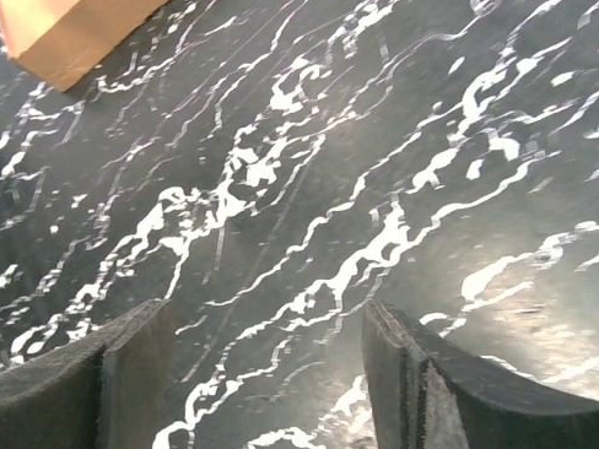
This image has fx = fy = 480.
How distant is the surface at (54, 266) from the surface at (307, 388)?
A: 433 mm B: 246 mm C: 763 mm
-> B
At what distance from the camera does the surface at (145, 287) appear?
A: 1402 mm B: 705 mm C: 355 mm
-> C
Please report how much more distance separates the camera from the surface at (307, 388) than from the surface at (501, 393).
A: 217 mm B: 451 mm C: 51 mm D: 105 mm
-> A
